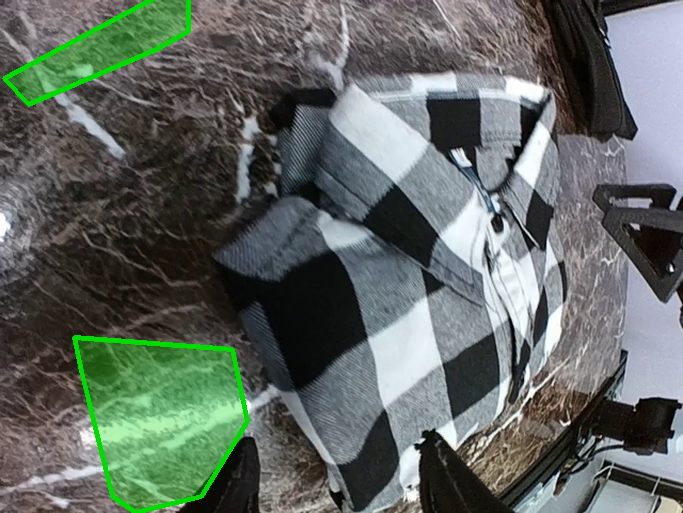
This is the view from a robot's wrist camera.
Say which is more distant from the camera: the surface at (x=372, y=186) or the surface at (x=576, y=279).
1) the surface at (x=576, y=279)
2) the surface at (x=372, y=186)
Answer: 1
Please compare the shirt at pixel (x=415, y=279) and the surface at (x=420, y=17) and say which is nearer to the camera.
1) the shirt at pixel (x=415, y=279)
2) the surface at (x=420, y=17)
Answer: 1
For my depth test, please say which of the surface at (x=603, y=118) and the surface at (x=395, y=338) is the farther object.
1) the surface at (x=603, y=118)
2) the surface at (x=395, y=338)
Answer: 1
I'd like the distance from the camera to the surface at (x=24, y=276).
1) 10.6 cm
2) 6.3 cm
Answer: 1
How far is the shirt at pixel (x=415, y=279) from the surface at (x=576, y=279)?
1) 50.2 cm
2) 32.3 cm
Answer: 2
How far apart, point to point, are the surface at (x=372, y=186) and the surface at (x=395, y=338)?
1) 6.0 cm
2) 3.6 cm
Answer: 1
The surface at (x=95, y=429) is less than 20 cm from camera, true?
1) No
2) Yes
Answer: 2
